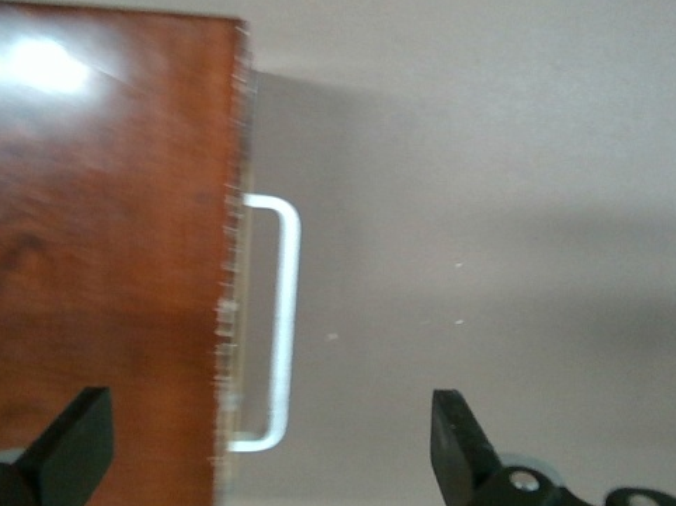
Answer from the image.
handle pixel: (284, 320)
